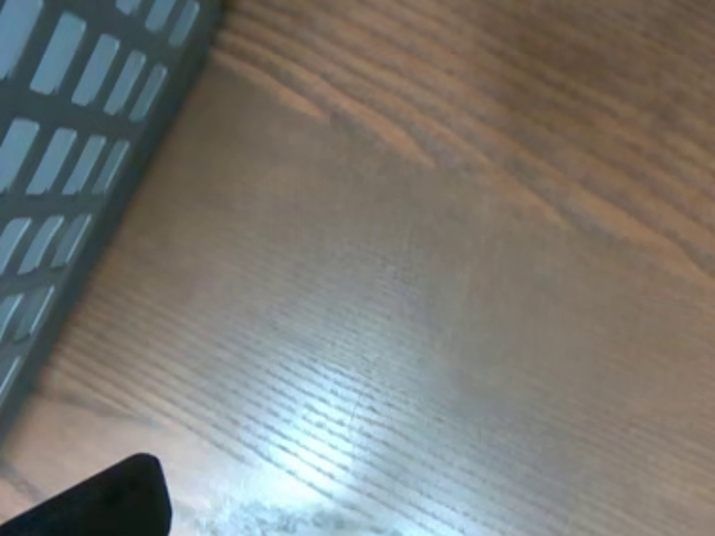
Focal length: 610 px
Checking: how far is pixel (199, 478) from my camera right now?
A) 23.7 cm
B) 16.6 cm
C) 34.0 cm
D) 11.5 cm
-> C)
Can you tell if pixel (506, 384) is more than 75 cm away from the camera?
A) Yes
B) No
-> B)
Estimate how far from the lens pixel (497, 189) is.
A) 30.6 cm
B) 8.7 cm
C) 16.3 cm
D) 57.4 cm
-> A)
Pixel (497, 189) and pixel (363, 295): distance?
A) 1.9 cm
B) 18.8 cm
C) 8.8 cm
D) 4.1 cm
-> C)
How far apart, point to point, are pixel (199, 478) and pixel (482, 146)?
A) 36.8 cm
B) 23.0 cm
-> B)
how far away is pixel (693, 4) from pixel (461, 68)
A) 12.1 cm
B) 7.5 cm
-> A)
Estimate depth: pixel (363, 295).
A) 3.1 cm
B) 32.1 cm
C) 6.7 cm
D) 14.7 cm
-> B)
